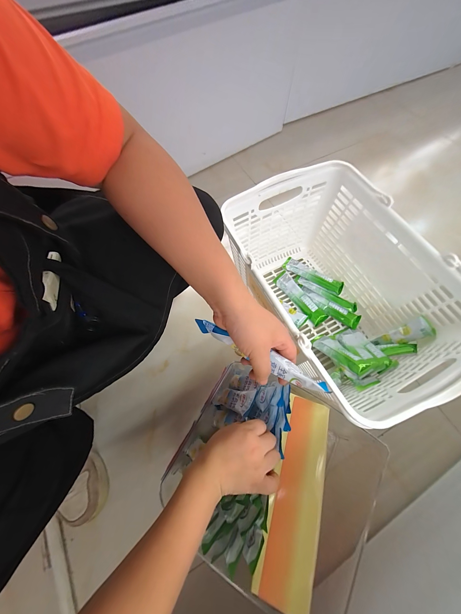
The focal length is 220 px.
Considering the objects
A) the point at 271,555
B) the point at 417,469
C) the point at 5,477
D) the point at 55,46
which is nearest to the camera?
the point at 55,46

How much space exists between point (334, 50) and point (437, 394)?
118.0cm

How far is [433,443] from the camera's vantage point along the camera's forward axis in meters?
0.462

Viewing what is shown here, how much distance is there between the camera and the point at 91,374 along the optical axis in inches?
10.93

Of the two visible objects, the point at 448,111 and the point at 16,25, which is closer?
the point at 16,25

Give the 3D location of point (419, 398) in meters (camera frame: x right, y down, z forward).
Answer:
(0.251, 0.121, 0.294)

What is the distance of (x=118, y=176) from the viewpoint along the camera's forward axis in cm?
20.8

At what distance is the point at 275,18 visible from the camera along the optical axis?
0.549 meters

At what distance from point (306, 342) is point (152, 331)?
0.236 metres

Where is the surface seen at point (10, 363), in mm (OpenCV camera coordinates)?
(-190, 49, 191)

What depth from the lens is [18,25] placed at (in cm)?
13.9

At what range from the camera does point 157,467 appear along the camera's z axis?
46.4cm

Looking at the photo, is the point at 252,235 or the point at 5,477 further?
the point at 252,235

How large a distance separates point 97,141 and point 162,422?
490mm

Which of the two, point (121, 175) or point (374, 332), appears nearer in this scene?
point (121, 175)

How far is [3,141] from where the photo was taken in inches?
6.15

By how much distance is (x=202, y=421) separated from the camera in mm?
464

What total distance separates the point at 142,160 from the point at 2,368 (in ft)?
0.710

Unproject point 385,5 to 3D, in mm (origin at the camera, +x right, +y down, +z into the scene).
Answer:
(492, -960, 704)

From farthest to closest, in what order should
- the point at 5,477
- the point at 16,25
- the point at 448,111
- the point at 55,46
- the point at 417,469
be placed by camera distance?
the point at 448,111 > the point at 417,469 > the point at 5,477 > the point at 55,46 > the point at 16,25

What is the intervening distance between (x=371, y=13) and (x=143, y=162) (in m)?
1.106

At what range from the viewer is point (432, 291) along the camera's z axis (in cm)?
40.1

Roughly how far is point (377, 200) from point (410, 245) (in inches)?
4.12
